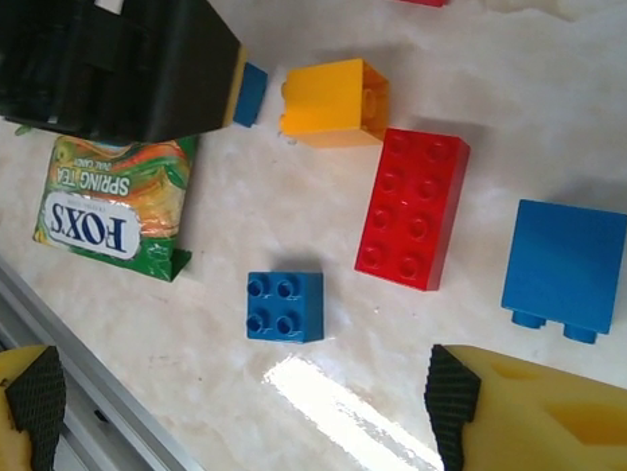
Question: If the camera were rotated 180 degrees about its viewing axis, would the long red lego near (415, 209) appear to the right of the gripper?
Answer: no

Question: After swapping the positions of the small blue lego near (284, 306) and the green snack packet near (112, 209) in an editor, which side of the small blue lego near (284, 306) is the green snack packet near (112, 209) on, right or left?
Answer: right

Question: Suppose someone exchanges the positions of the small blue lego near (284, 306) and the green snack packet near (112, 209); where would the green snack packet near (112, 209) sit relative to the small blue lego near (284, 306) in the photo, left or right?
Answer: right

